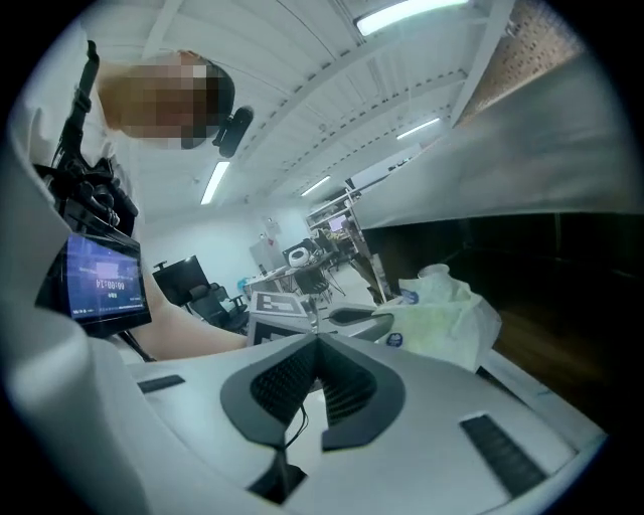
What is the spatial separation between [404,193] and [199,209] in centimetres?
425.8

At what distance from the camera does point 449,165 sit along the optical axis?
99mm

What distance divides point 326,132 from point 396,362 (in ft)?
11.436

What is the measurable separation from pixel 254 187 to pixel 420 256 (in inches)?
162.75

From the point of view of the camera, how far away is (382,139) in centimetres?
325.2

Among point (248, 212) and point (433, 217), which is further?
point (248, 212)

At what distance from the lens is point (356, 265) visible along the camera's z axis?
619mm

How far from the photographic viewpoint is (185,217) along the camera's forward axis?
2.710 metres

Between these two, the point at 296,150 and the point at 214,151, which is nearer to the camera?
the point at 214,151

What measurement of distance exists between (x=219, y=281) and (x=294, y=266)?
2164 mm

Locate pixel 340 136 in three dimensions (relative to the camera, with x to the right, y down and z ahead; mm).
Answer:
(357, -2419, 2619)

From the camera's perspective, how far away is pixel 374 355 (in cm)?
7.1

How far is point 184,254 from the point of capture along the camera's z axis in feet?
8.498

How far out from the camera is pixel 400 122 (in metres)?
2.635

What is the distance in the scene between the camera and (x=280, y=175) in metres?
3.589

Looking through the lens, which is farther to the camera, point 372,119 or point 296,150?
point 296,150

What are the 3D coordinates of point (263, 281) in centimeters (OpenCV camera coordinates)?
(-114.4, 50.6, 275.2)
